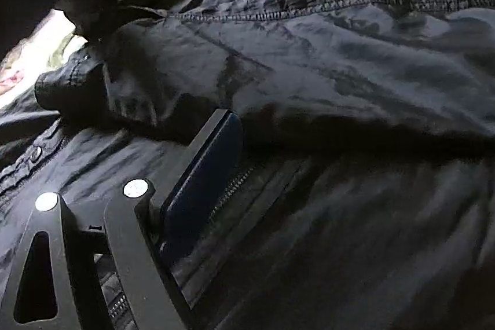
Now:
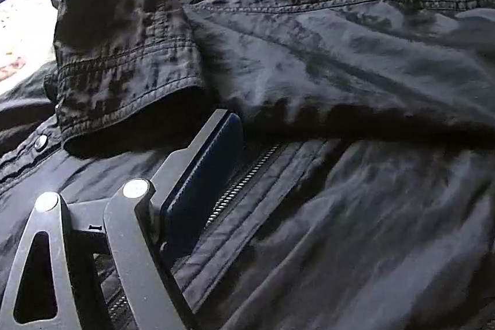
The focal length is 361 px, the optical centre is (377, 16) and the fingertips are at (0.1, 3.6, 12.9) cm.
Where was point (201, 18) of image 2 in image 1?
[190, 29]
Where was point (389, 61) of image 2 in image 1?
[376, 67]
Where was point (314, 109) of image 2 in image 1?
[300, 120]
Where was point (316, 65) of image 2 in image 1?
[303, 73]
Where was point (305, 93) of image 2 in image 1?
[291, 103]
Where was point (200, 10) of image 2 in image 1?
[189, 20]
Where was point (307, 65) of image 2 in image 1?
[294, 74]
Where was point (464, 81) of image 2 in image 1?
[453, 87]
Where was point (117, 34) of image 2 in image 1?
[109, 45]
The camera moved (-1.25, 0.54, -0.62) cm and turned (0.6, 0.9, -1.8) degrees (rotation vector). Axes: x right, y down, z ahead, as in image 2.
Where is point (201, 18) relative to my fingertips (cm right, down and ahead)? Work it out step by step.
Same point in image 1: (190, 29)
Lens distortion: too large to triangulate
Depth by eye ~ 25.6 cm
Right of the camera ~ -13.7 cm
Down from the camera ~ 0.2 cm
Offset = (right, down, depth) - fingertips = (-13.7, 0.2, 25.6) - (0.1, 3.6, 12.9) = (-13.8, -3.4, 12.7) cm
Between the fingers? no
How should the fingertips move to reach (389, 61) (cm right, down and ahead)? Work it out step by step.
Same point in image 1: (376, 67)
Lens distortion: small
Without the rotation = (376, 67) rotated by (-0.6, -0.9, 1.8) degrees = (369, 71)
Parallax in x = 369 - 389 = -20 px
Pixels from centre = 369 - 377 = -8 px
Depth = (focal length * move right - pixels from centre * move ahead) / parallax = (361 * (-1.25) - (-8) * (-0.62)) / (-20) = (-451.25 - 4.96) / (-20) = -456.21 / (-20) = 22.8 cm
Right of the camera = (x - centre x) * depth / focal length = (389 - 377) * 22.8 / 361 = 0.8 cm
Down from the camera = (y - centre y) * depth / focal length = (61 - 16) * 22.8 / 361 = 2.8 cm
Offset = (right, down, depth) - fingertips = (0.8, 2.8, 22.8) - (0.1, 3.6, 12.9) = (0.7, -0.8, 9.9) cm
Between the fingers? no
